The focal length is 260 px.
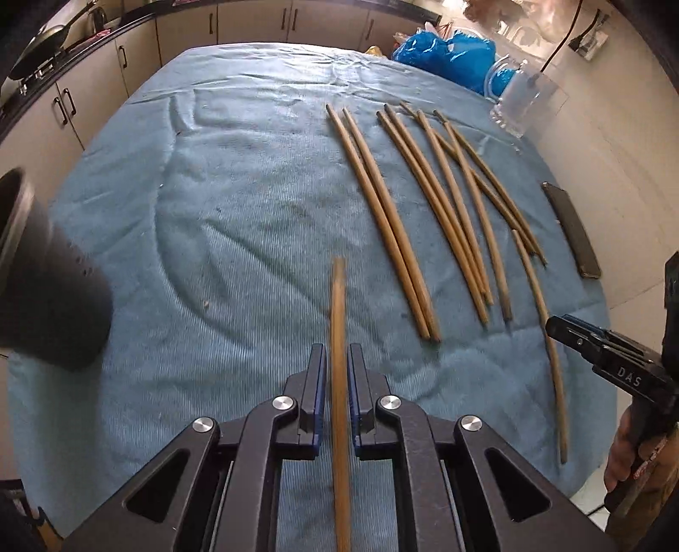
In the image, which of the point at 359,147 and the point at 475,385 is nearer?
the point at 475,385

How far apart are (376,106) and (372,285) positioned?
0.230m

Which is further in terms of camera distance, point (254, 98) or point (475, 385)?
point (254, 98)

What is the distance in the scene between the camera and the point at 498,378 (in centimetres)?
15.4

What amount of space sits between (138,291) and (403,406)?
0.156 metres

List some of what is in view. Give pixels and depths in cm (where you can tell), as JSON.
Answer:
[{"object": "wooden chopstick", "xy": [338, 306], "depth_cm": 14.6}, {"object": "black perforated utensil holder", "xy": [46, 276]}, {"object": "blue towel", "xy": [238, 204], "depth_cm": 16.4}]

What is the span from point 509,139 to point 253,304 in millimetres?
475

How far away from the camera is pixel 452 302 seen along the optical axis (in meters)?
0.170

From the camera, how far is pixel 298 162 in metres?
0.191

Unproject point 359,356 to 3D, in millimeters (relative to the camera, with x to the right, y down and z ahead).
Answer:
(9, 31, 108)

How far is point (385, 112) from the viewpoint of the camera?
0.253 meters

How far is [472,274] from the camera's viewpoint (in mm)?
182

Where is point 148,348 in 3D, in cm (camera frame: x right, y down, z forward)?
(-10.8, 3.7, 11.7)

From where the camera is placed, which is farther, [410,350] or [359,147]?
[359,147]

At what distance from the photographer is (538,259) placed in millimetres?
217

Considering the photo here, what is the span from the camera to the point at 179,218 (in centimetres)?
15.1

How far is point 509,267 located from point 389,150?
6.13 inches

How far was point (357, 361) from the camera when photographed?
0.341 ft
